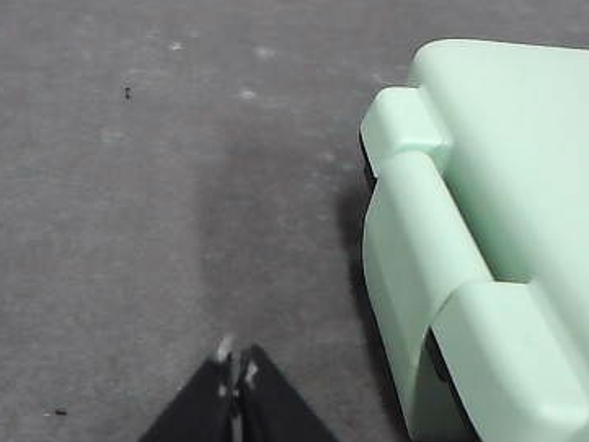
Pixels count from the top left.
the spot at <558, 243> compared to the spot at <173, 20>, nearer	The spot at <558, 243>.
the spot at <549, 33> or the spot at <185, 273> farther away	The spot at <549, 33>.
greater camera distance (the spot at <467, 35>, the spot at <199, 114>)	The spot at <467, 35>.
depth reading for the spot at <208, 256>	0.33 metres.
